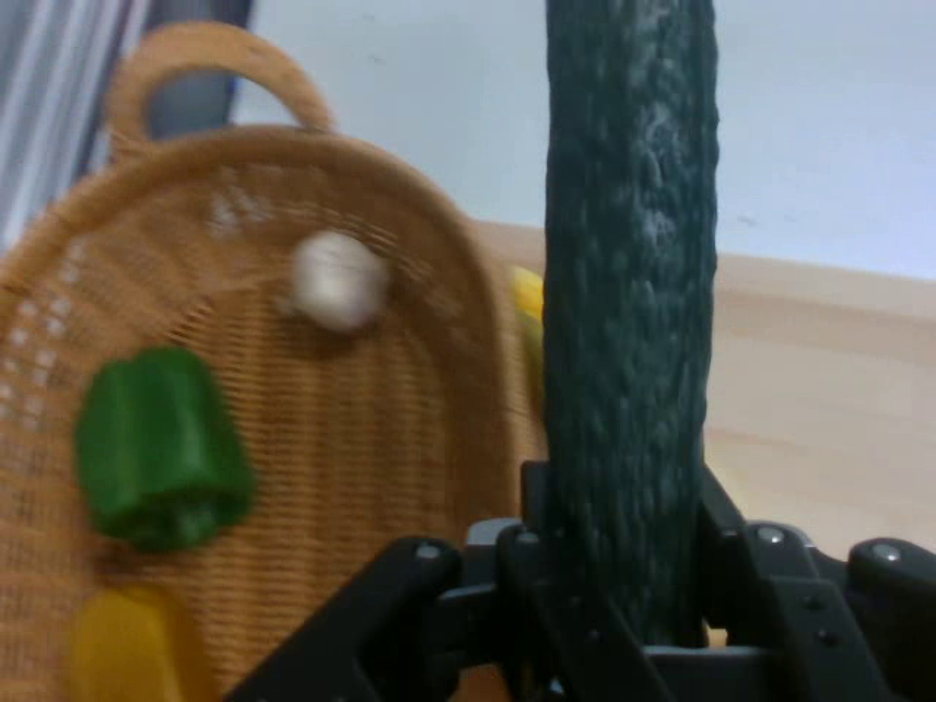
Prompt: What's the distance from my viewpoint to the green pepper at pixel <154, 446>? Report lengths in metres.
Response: Roughly 0.373 metres.

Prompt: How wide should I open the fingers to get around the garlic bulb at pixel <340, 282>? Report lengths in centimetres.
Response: About 4.8 centimetres across.

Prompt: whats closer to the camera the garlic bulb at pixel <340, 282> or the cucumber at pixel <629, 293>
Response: The cucumber sits closer.

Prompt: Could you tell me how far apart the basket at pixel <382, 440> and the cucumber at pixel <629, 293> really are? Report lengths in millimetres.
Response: About 297 millimetres.

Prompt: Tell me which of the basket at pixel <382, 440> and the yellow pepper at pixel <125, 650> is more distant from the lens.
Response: The basket, by depth.

